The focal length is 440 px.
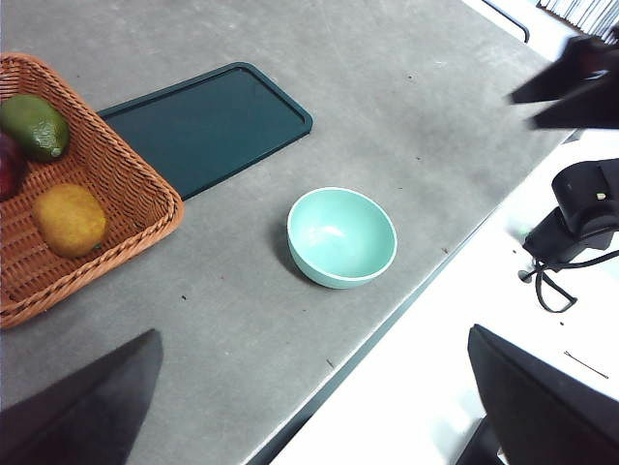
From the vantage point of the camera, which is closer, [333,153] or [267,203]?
[267,203]

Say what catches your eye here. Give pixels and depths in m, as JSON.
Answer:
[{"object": "wicker basket", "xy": [146, 194], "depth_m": 0.435}, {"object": "empty bowl", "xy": [340, 238], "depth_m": 0.515}, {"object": "yellowish fruit", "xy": [68, 218], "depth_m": 0.393}]

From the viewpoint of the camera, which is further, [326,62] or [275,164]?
[326,62]

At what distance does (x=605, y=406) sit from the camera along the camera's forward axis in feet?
0.262

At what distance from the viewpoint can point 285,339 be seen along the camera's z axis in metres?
0.435

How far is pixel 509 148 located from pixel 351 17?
0.382 m

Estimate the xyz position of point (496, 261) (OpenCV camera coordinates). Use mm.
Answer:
(227, 35, 557)

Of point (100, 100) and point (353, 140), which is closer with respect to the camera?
point (100, 100)

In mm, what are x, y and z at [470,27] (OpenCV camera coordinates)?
(322, -430, 924)

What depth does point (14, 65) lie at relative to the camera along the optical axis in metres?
0.481

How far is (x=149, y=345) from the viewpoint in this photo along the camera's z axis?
0.114 metres

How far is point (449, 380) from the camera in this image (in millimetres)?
448

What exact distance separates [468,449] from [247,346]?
0.734ft

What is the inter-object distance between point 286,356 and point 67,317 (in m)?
0.202

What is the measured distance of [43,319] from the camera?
391 mm

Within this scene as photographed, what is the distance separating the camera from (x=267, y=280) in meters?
0.467

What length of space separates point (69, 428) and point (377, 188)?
530 millimetres

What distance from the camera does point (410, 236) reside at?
553 mm
